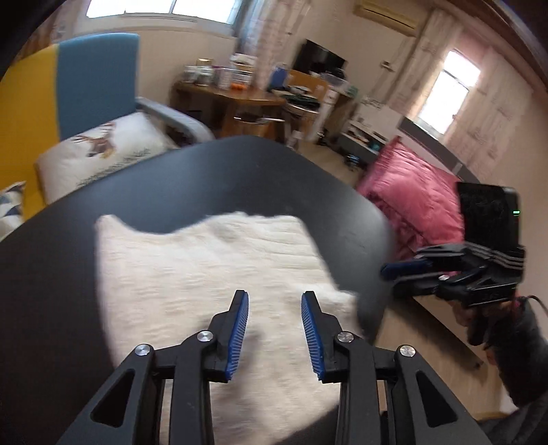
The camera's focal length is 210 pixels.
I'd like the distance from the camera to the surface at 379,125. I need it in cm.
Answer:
I'd estimate 198.8 centimetres.
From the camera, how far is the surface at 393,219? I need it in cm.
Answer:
Roughly 75.1 centimetres from the viewpoint.
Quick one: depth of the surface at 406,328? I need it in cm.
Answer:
I'd estimate 91.1 centimetres.
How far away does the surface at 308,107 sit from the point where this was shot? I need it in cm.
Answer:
It's roughly 136.8 centimetres from the lens.
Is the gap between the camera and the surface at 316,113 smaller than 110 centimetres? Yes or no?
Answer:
No.
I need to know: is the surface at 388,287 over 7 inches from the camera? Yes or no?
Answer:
Yes.
